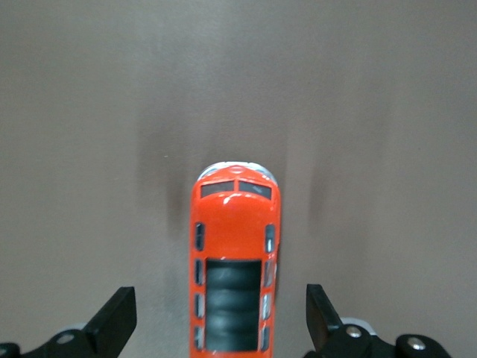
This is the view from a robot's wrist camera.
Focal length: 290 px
Compute the distance from the fingertips to the orange bus seen at column 234, row 244. (Unit: centimetres) Reply in plain English.
I'd put it at 4.1 centimetres.
